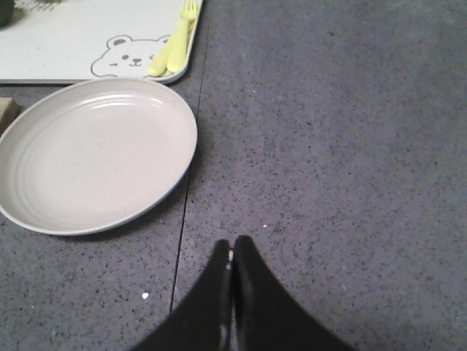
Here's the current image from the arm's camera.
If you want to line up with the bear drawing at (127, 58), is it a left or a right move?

My answer: left.

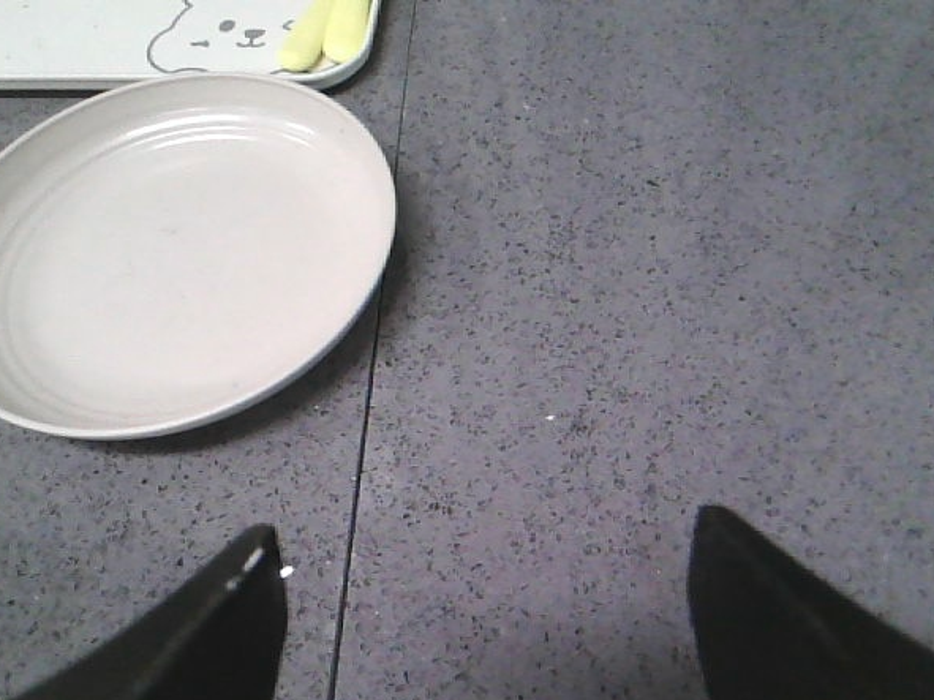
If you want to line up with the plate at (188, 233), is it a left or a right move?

My answer: left.

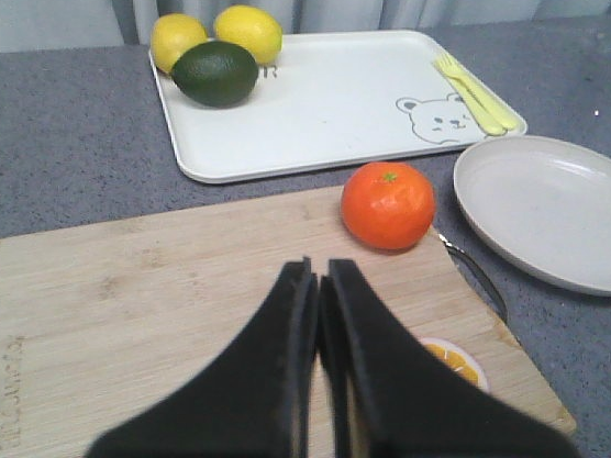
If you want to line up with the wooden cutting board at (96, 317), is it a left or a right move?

My answer: left.

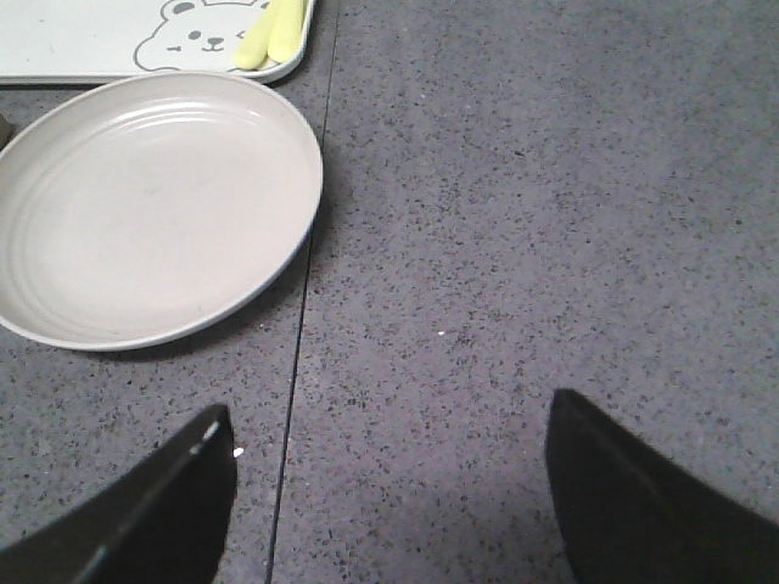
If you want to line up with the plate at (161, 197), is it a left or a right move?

My answer: left.

